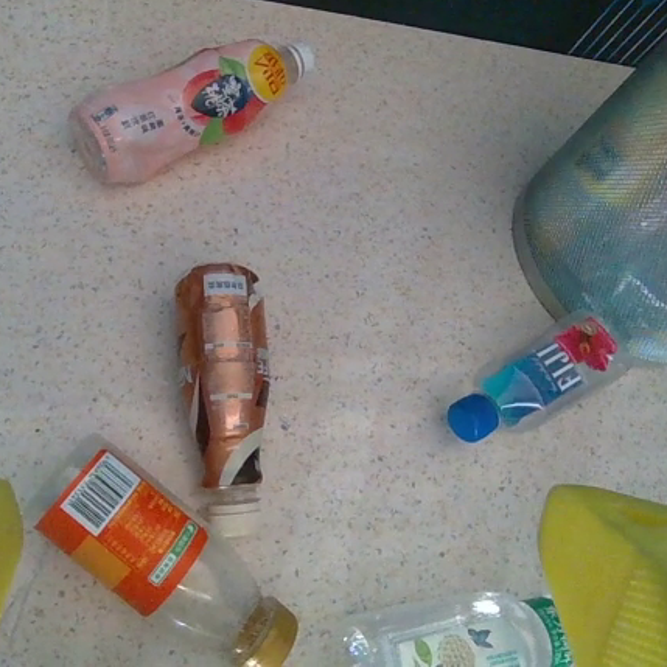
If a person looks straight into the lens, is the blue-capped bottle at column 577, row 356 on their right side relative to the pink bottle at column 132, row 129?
No.
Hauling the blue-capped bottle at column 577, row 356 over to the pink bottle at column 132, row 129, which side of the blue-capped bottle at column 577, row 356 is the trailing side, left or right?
Right.
